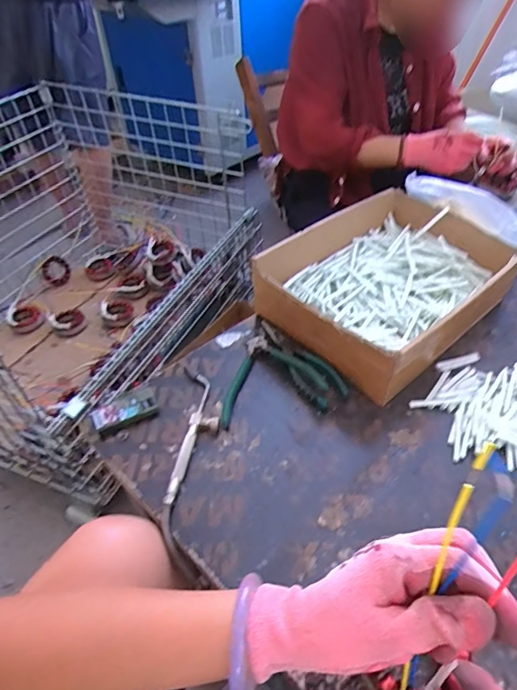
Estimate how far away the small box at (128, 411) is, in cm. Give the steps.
Opposite edges: (91, 425), (155, 396)
True size ~ 8.0 cm
Size in pixels = sqrt((155 - 91)**2 + (425 - 396)**2) = 70 px
Focal length ~ 450 px
Depth = focal length * true size / size in pixels = 450 * 8.0 / 70 = 51.4 cm
